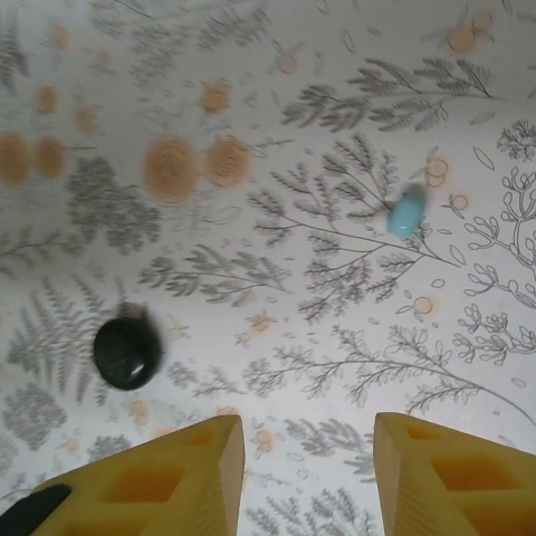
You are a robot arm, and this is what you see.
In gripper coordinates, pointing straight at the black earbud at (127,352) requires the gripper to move down.
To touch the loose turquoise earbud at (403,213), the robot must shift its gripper 2 inches to the right, 0 inches up and 5 inches forward.
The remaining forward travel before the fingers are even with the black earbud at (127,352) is 6 inches.
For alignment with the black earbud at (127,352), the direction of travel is left.
